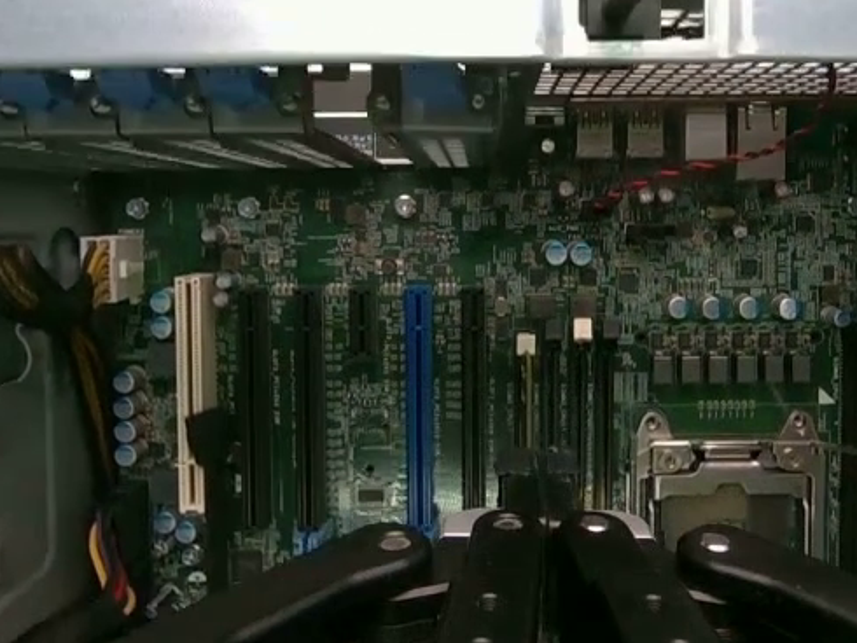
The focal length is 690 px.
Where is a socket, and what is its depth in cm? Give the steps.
Position in the image: (730, 469)
Edge pixels: (635, 484), (826, 484)
Apparent size = 826 - 635 = 191 px
Real size ≈ 7.4 cm
Depth = focal length × real size / apparent size = 690 × 7.4 / 191 = 26.7 cm
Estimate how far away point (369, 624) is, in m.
0.088
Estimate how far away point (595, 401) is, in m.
0.258
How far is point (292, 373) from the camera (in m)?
0.259
